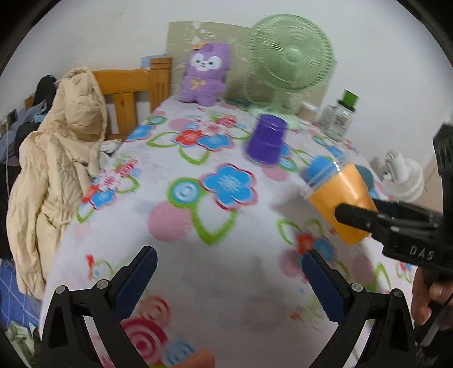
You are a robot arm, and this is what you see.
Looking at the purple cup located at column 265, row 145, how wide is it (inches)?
2.2 inches
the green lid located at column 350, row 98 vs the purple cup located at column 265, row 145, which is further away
The green lid
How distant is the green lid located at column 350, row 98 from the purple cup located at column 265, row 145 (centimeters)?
42.3 centimeters
